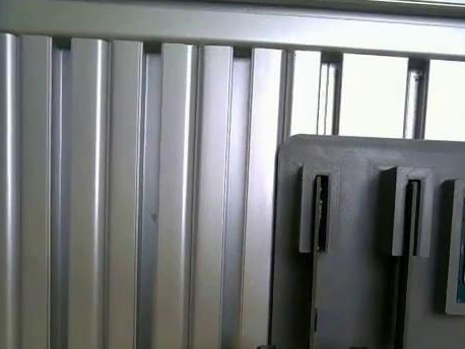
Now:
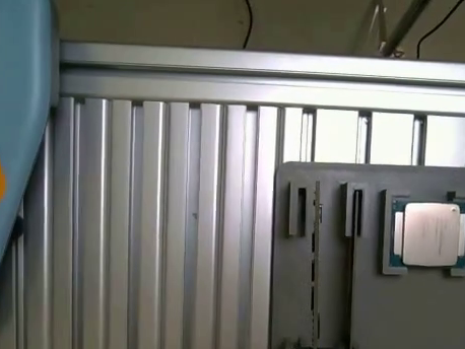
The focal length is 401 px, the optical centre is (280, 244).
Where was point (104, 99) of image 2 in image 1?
[8, 34]
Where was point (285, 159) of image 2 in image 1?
[294, 130]
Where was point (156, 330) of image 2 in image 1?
out of view
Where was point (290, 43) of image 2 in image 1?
hidden
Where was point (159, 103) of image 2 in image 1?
[97, 42]
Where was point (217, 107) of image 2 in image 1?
[188, 48]
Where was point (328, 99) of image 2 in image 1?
[362, 40]
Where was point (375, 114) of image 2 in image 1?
[434, 62]
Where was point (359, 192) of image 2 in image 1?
[417, 183]
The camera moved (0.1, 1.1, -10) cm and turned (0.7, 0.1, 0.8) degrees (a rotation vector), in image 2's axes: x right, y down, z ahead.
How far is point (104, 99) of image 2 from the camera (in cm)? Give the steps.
In image 1: (8, 34)
Lens distortion: small
With the camera's turn undone = (8, 34) rotated by (-0.7, -0.1, -0.8) degrees = (6, 44)
Parallax in x = 6 - 104 = -98 px
Pixels from centre = 6 - 280 = -274 px
Depth = (focal length · move right - pixels from centre · move ahead) / parallax = (401 · 0.1 - (-274) · (-10)) / (-98) = (40.1 - 2740) / (-98) = -2699.9 / (-98) = 27.6 cm
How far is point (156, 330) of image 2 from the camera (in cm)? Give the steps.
In image 1: out of view, so can't triangulate
Depth by eye ≈ 28.7 cm
